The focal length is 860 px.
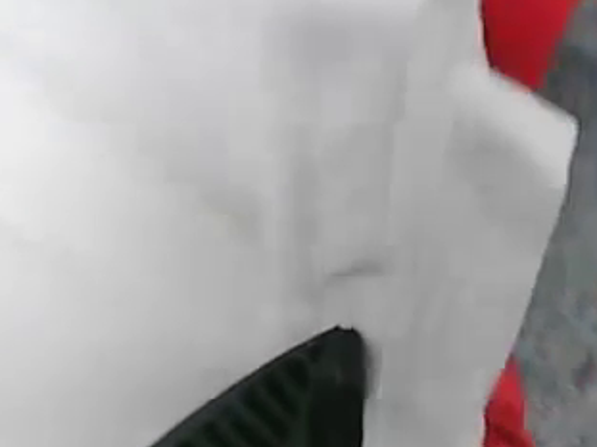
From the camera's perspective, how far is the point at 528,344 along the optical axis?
190 millimetres

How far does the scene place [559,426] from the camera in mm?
191

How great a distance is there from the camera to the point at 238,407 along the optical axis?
103mm

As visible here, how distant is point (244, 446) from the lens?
3.91 inches

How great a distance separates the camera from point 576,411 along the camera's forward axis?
190 mm

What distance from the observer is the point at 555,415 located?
19.1cm

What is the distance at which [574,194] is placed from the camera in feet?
0.625

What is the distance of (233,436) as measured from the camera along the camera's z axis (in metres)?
0.100
